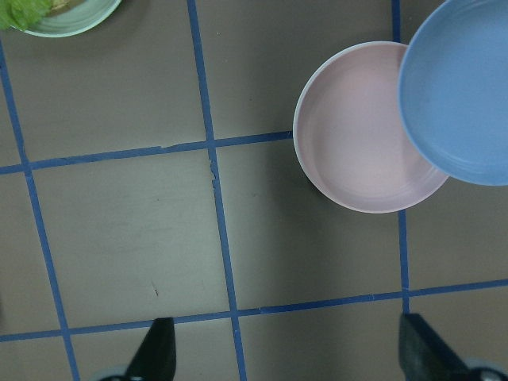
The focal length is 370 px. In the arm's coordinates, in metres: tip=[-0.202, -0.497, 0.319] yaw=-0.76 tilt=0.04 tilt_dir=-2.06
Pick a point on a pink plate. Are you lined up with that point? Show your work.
Pink plate: pixel (357, 135)
Spot straight below the gripper: (264, 198)
Error right in the image ≈ 0.119 m
Error up in the image ≈ 0.079 m
Image right, in the arm's axes = (cos(yaw), sin(yaw)) = (cos(-0.76), sin(-0.76)) = (0.725, -0.689)
Image up, in the arm's axes = (-sin(yaw), cos(yaw)) = (0.689, 0.725)
Move = error right × image right + error up × image up = 0.119 × (0.725, -0.689) + 0.079 × (0.689, 0.725) = (0.141, -0.025) m
New position = tip + move = (-0.202, -0.497) + (0.141, -0.025) = (-0.061, -0.522) m
Distance to move = √(0.141² + (-0.025)²) = 0.143 m
Lined up (within 0.02 m)? 0.143 ≥ 0.02, so no
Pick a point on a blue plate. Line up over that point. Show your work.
Blue plate: pixel (468, 88)
Spot straight below the gripper: (264, 198)
Error right in the image ≈ 0.232 m
Error up in the image ≈ 0.128 m
Image right, in the arm's axes = (cos(yaw), sin(yaw)) = (cos(-0.76), sin(-0.76)) = (0.725, -0.689)
Image up, in the arm's axes = (-sin(yaw), cos(yaw)) = (0.689, 0.725)
Move = error right × image right + error up × image up = 0.232 × (0.725, -0.689) + 0.128 × (0.689, 0.725) = (0.256, -0.067) m
New position = tip + move = (-0.202, -0.497) + (0.256, -0.067) = (0.054, -0.564) m
Distance to move = √(0.256² + (-0.067)²) = 0.265 m
Lined up already (within 0.02 m)? 0.265 ≥ 0.02, so no
